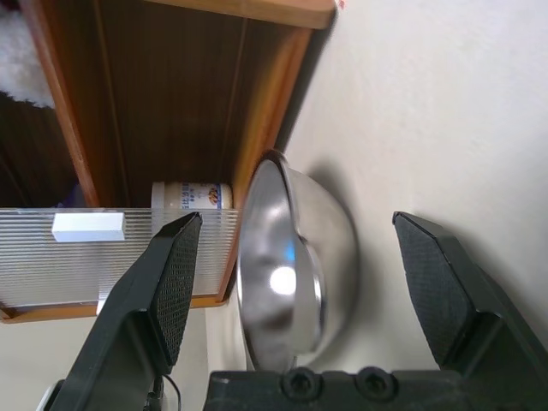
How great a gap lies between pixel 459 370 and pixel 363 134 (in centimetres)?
11.4

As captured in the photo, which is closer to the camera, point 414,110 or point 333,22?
point 414,110

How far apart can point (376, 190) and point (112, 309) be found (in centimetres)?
12.0

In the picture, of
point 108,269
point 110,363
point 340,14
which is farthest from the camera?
point 108,269

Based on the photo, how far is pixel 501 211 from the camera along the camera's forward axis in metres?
0.095

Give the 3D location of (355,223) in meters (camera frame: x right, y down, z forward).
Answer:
(0.043, 0.009, 0.169)

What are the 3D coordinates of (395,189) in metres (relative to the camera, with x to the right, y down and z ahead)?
(0.052, -0.006, 0.139)

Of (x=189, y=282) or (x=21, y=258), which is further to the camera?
(x=21, y=258)

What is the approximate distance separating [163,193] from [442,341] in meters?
0.403

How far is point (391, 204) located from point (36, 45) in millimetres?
224

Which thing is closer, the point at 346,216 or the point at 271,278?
the point at 346,216

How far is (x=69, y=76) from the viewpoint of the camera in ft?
0.775

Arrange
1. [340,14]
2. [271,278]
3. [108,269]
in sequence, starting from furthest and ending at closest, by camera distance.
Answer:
[108,269] → [271,278] → [340,14]

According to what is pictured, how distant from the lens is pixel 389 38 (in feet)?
0.467

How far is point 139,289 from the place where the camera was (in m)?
0.071

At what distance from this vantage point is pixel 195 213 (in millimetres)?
105

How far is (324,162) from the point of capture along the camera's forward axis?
0.210m

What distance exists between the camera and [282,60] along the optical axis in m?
0.219

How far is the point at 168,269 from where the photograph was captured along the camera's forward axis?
78 millimetres

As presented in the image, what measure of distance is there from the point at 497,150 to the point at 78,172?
311 mm

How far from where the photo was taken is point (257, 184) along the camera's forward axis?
0.226 m

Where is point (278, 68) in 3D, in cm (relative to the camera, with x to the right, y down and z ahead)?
(0.6, -9.1, 22.4)

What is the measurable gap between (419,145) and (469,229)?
37mm
